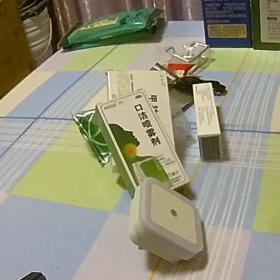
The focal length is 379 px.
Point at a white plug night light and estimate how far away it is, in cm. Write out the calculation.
Position in the image: (166, 223)
Edge pixels: (130, 206), (204, 239)
Span in pixels = √((204 - 130)² + (239 - 206)²) = 81 px
Real span ≈ 7.2 cm
Depth = focal length · real span / span in pixels = 379 · 7.2 / 81 = 33.7 cm
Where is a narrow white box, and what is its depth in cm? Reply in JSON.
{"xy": [208, 122], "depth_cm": 43.9}
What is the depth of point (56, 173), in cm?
46.4
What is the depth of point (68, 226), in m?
0.39
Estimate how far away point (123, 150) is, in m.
0.38
